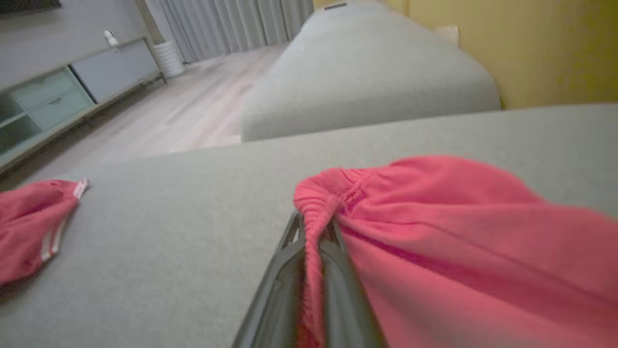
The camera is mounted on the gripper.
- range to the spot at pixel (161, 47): 263 cm
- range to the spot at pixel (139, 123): 176 cm
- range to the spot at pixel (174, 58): 278 cm
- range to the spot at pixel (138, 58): 227 cm
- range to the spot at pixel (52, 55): 185 cm
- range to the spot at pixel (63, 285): 19 cm
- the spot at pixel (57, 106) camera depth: 161 cm
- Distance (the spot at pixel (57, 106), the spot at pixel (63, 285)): 224 cm
